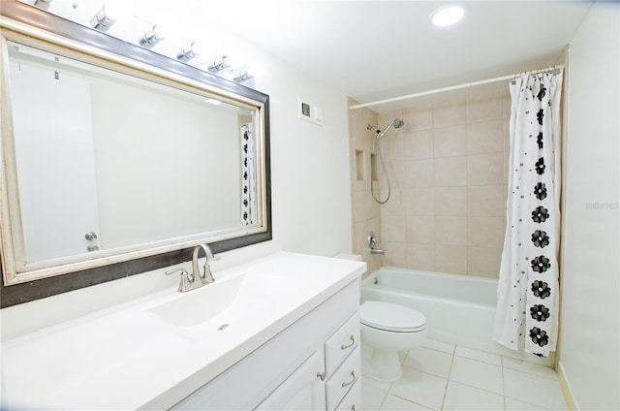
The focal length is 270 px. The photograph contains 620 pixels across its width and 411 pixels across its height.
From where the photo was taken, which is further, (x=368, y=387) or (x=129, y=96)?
(x=368, y=387)

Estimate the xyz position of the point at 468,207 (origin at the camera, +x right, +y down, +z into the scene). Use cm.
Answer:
(158, 2, 271)

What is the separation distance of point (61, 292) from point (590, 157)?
7.35 feet

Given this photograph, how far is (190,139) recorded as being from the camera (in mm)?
1266

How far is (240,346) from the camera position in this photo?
0.69m

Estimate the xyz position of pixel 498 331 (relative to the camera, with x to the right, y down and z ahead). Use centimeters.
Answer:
(138, 92, 199)

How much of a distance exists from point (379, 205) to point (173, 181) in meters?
2.40

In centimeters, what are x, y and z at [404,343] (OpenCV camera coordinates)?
(61, 89, 176)

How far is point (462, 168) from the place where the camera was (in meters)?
2.72

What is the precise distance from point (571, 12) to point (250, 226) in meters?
1.95

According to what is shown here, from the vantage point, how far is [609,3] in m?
1.15

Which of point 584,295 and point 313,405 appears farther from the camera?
point 584,295

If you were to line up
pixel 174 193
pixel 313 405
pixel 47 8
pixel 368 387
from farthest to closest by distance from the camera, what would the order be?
pixel 368 387 → pixel 174 193 → pixel 313 405 → pixel 47 8

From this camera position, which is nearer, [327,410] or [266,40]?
[327,410]

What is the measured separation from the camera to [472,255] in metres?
2.72

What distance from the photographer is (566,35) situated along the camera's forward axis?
5.12ft

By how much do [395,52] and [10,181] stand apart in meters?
1.90

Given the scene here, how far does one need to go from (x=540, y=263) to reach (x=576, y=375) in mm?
649

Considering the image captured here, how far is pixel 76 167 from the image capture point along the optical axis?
2.91 ft

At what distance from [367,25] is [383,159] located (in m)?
1.81

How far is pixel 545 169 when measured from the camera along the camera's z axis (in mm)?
1821

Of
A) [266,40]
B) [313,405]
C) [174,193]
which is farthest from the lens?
[266,40]

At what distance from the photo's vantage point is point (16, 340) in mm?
716
